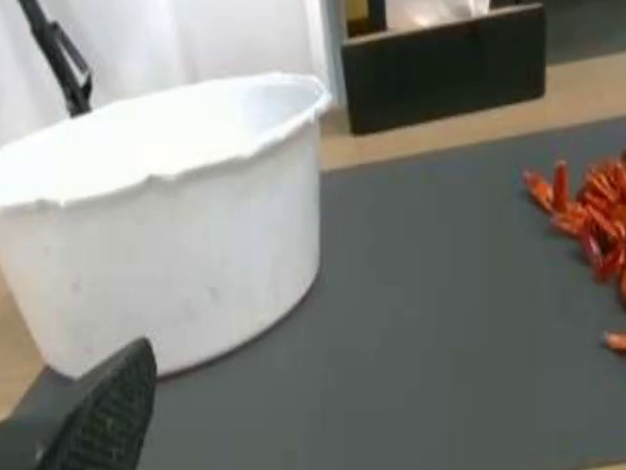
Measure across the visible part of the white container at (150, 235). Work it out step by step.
True size ≈ 19.2 cm
Edges: (10, 287), (317, 174)
Apparent size = √((317 - 10)² + (287 - 174)²) = 327 px
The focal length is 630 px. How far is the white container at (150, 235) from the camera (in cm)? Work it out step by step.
Distance = focal length · true size / apparent size = 630 · 19.2 / 327 = 37.0 cm
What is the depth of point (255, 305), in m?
0.391
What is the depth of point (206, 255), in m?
0.358
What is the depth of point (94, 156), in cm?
52.8
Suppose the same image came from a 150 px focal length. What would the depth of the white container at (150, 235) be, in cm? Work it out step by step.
Distance = focal length · true size / apparent size = 150 · 19.2 / 327 = 8.8 cm
